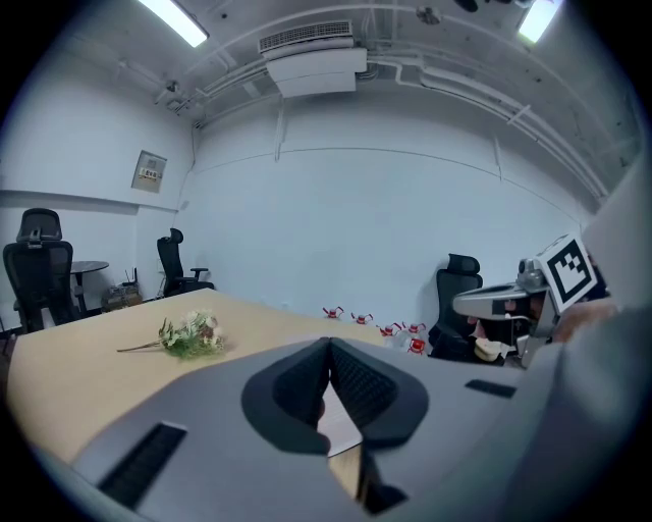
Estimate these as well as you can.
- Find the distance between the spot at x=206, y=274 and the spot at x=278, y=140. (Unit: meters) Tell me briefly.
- Straight line: 2.01 metres.
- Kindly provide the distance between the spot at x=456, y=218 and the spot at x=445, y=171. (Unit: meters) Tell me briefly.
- Best guess: 0.49 metres.
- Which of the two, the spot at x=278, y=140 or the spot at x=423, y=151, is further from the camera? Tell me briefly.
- The more distant is the spot at x=278, y=140.
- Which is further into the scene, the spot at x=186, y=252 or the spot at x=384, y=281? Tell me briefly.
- The spot at x=186, y=252 is more distant.
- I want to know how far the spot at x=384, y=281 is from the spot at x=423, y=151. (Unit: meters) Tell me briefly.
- I'd say 1.39 metres.
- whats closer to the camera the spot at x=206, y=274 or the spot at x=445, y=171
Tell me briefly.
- The spot at x=445, y=171 is nearer the lens.
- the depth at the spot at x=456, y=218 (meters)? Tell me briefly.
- It's about 1.19 metres away.
